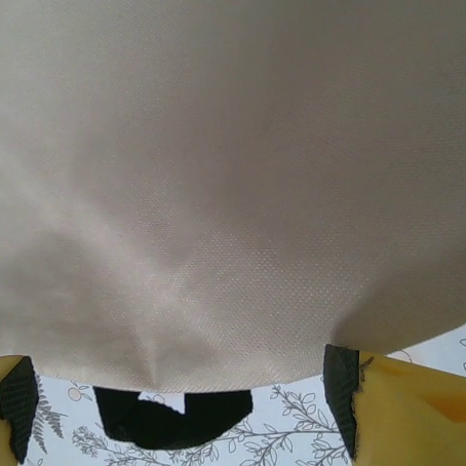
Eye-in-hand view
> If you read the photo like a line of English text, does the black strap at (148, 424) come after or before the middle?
before
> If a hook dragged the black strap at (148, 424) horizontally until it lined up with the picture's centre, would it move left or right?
right
